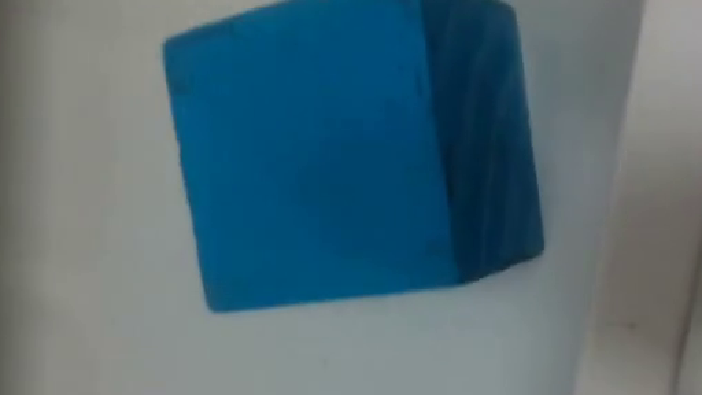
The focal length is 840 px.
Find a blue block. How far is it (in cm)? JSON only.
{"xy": [353, 135], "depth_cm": 13.9}
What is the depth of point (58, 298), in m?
0.265
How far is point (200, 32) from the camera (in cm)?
15.2
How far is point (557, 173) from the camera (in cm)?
17.2
